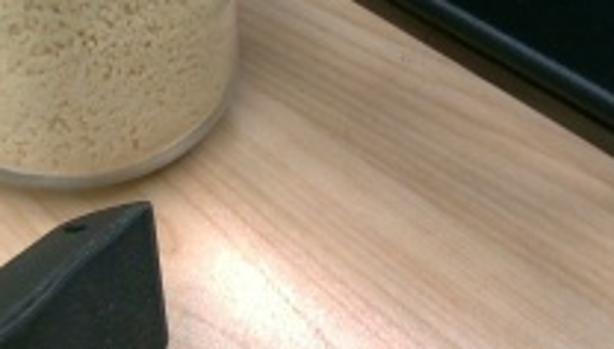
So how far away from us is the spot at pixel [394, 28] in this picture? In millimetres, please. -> 176 millimetres, roughly.
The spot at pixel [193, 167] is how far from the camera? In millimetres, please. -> The depth is 139 millimetres.
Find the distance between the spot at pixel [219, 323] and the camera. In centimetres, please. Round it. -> 12 centimetres.
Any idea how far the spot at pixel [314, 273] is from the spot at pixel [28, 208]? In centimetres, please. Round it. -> Just about 6 centimetres.
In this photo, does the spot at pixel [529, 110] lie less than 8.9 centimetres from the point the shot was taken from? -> nope
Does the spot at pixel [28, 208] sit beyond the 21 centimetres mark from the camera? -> nope
